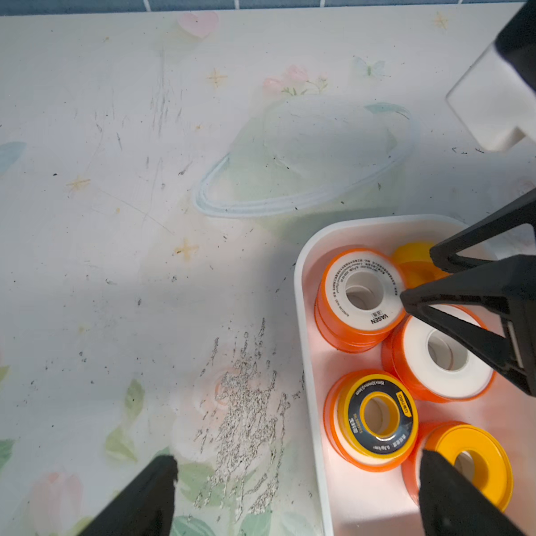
Query: With a gradient filter shading the lower part of the frame, which of the printed orange roll at pixel column 369, row 406 or the plain white-faced orange roll at pixel column 357, row 304 receives heavier shading?
Result: the printed orange roll
Query: Rotate the picture 90 degrees anticlockwise: which edge, bottom or top, is the plain white-faced orange roll at pixel column 357, row 304 now closer to?
Result: top
Query: Suppose someone nudged the printed orange roll at pixel column 369, row 406 closer to the gripper. In the camera's view, would it shift right or left?
Result: left
Query: When a scanner sweeps this picture from top to bottom, does it reach the plain white-faced orange roll at pixel column 357, row 304 later than the printed orange roll at pixel column 369, row 406?
Result: no
